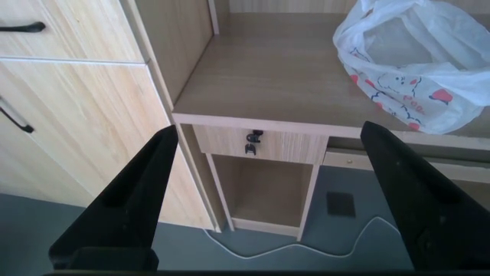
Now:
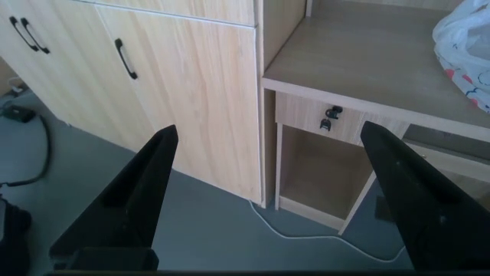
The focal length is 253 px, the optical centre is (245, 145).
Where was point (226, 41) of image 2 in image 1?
[120, 81]
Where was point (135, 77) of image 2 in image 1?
[31, 130]
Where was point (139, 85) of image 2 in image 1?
[39, 138]
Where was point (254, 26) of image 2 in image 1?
[145, 62]
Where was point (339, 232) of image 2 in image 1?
[297, 239]
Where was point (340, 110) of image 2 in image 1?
[260, 133]
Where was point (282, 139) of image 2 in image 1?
[216, 167]
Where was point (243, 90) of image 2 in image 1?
[157, 127]
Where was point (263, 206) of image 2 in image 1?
[218, 231]
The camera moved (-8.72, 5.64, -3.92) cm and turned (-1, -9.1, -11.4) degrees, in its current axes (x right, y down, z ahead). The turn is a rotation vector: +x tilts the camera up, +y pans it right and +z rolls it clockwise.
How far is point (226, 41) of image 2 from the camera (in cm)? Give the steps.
Match in image 1: (120, 81)
Lens distortion: small
Without the rotation = (120, 81) rotated by (1, 9.1, 11.4) degrees = (180, 62)
Parallax in x = 180 - 226 = -46 px
Pixels from centre = 180 - 245 = -65 px
Depth = (focal length * move right - pixels from centre * move ahead) / parallax = (253 * (-8.72) - (-65) * (-3.92)) / (-46) = (-2206.16 - 254.8) / (-46) = -2460.96 / (-46) = 53.5 cm
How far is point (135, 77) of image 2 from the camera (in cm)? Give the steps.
Match in image 1: (31, 130)
Lens distortion: small
Without the rotation = (31, 130) rotated by (1, 9.1, 11.4) degrees = (98, 94)
Parallax in x = 98 - 135 = -37 px
Pixels from centre = 98 - 245 = -147 px
Depth = (focal length * move right - pixels from centre * move ahead) / parallax = (253 * (-8.72) - (-147) * (-3.92)) / (-37) = (-2206.16 - 576.24) / (-37) = -2782.4 / (-37) = 75.2 cm
